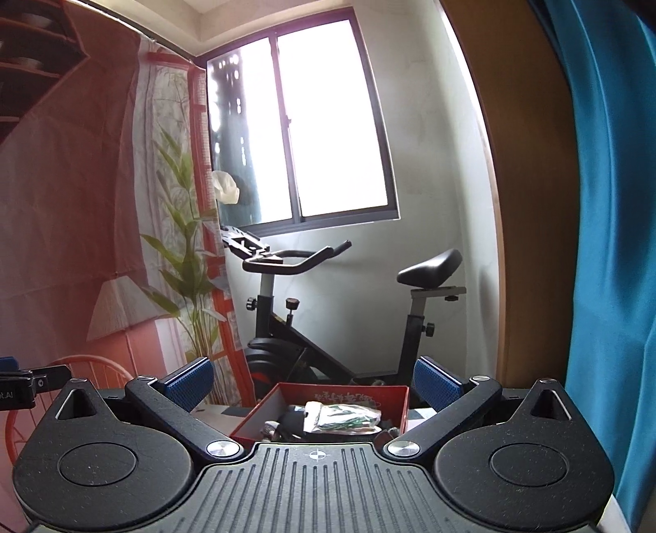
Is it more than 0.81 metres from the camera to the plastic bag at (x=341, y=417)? No
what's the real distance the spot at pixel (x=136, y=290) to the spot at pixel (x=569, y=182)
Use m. ~1.134 metres
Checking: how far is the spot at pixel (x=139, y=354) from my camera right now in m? ~0.631 metres
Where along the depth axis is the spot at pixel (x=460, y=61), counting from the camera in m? ~0.652 metres
